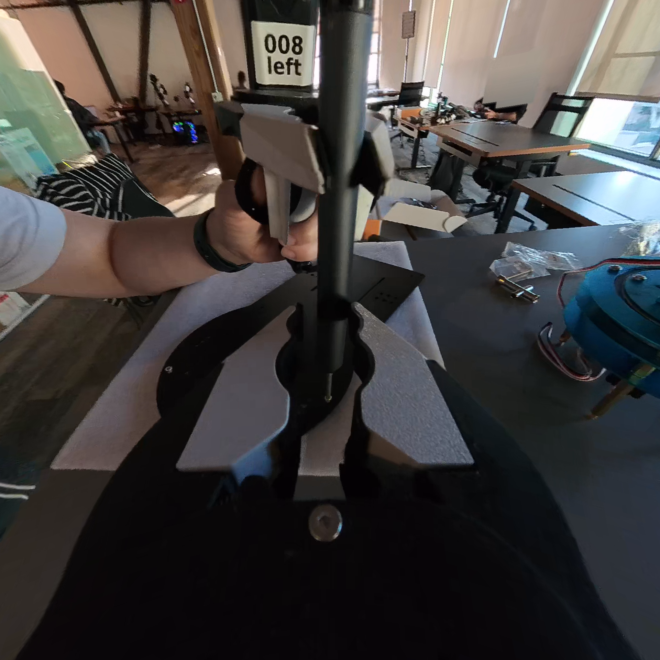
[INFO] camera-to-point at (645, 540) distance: 14.3 centimeters
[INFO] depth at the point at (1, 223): 24.6 centimeters
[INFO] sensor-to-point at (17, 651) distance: 12.6 centimeters
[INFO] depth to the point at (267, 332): 11.0 centimeters
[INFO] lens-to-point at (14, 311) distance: 205.3 centimeters
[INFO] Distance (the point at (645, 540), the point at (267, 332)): 21.9 centimeters
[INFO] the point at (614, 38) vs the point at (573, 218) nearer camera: The point at (573, 218)
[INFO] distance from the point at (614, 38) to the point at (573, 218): 361.8 centimeters
